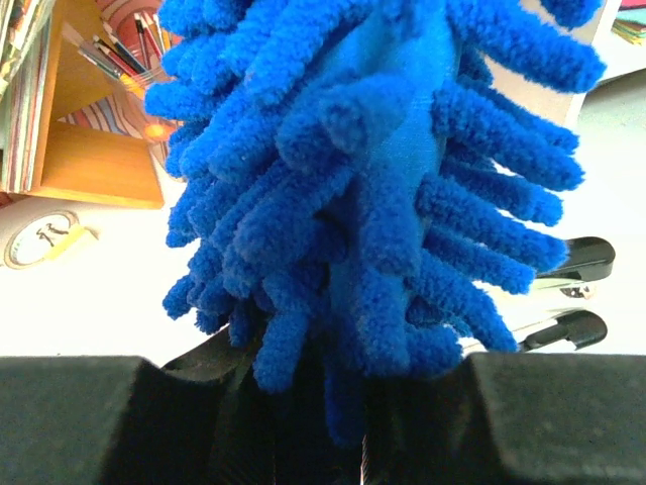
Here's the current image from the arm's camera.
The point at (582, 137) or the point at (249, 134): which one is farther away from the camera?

It would be the point at (582, 137).

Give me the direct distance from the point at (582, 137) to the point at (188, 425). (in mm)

Somewhere around 515mm.

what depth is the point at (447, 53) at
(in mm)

Roughly 68mm from the viewpoint.

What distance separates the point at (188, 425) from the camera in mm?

The point at (188, 425) sits about 43mm away.

